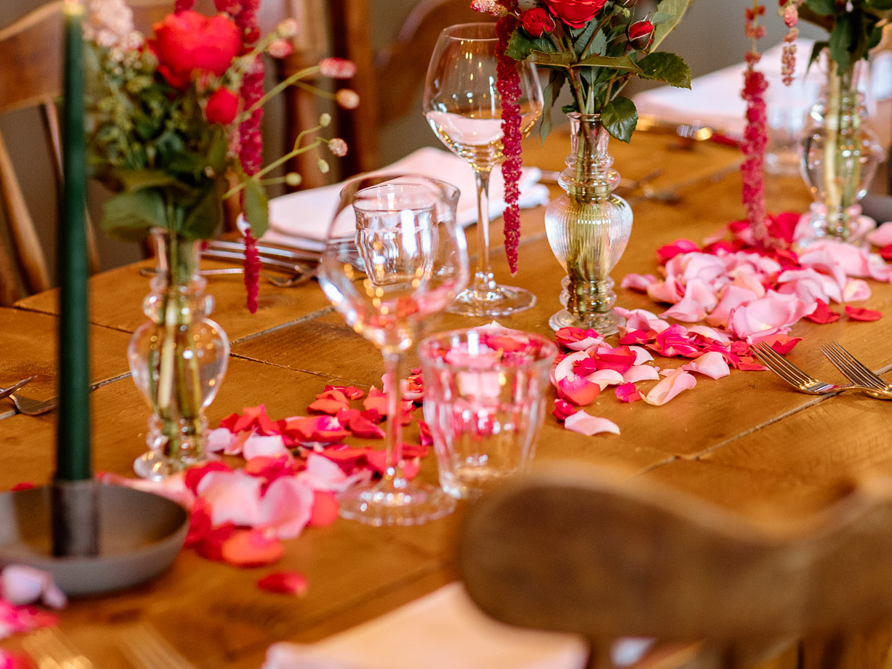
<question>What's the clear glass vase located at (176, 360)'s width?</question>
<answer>Approximately 0.05 meters.</answer>
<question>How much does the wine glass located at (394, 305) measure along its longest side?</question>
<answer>Approximately 0.20 meters.</answer>
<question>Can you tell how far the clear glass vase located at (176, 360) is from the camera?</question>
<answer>Approximately 1.27 meters.</answer>
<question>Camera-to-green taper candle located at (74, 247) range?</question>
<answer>Approximately 1.10 meters.</answer>
